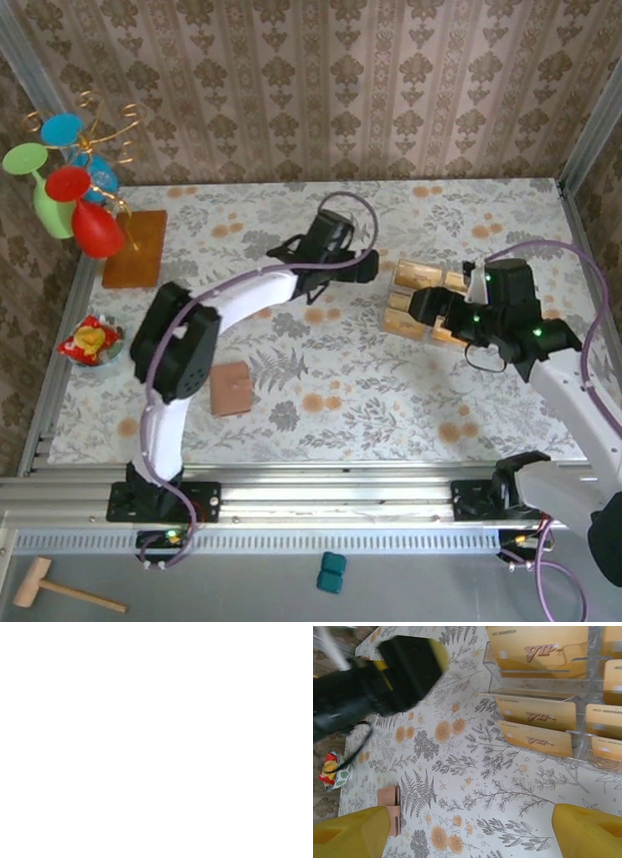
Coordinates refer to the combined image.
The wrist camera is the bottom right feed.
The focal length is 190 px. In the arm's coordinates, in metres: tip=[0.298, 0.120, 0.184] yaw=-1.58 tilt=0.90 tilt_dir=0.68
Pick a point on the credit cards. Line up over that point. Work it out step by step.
Credit cards: pixel (535, 714)
Where the gripper would land: (560, 793)
Error right in the picture ~ -0.002 m
Error up in the picture ~ 0.085 m
Picture right, in the arm's axes = (cos(yaw), sin(yaw)) = (cos(-1.58), sin(-1.58)) = (-0.009, -1.000)
Picture up, in the arm's axes = (-sin(yaw), cos(yaw)) = (1.000, -0.009)
Move = error right * picture right + error up * picture up = -0.002 * (-0.009, -1.000) + 0.085 * (1.000, -0.009) = (0.085, 0.001) m
Target = tip + move = (0.298, 0.120) + (0.085, 0.001) = (0.383, 0.121) m
Length of the move = sqrt(0.085**2 + 0.001**2) = 0.085 m
Already lined up (within 0.02 m)? 0.085 >= 0.02, so no
